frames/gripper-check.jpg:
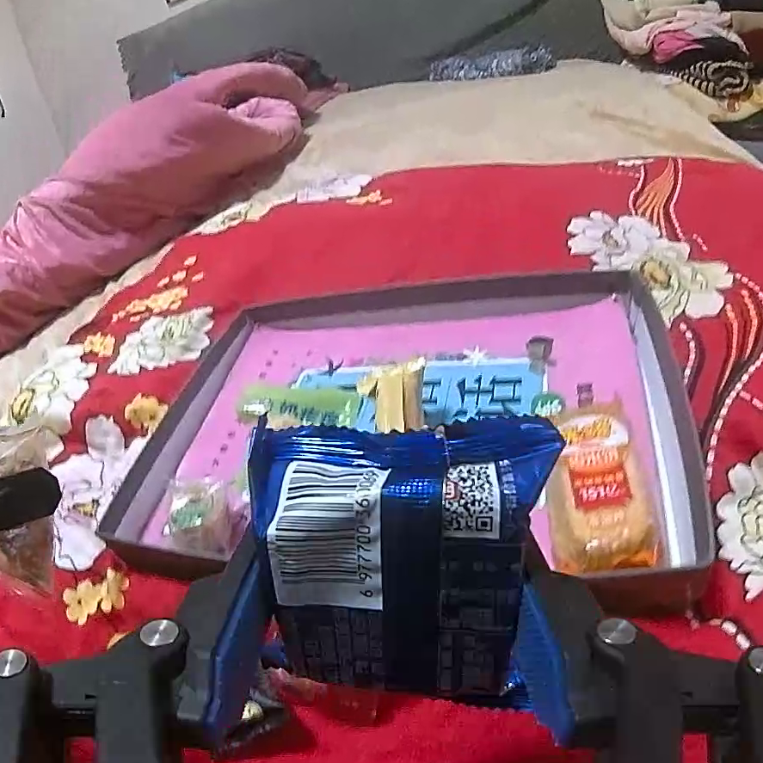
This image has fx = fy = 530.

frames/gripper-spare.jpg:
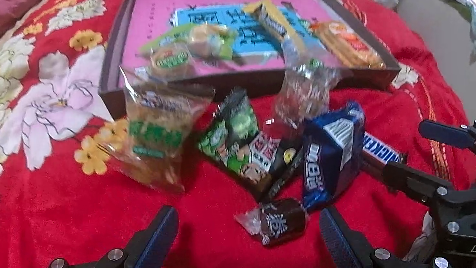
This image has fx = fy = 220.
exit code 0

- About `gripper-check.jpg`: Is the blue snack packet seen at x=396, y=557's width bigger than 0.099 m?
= nope
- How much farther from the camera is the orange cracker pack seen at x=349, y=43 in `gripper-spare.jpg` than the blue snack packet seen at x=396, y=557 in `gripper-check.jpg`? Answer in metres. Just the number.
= 0.121
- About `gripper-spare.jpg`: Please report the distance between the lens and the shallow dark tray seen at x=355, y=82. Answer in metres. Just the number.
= 0.198
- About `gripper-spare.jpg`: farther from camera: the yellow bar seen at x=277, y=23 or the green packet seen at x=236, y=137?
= yellow bar
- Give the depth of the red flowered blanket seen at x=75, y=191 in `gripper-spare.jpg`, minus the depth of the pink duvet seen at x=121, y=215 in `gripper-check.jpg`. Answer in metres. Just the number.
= -0.616
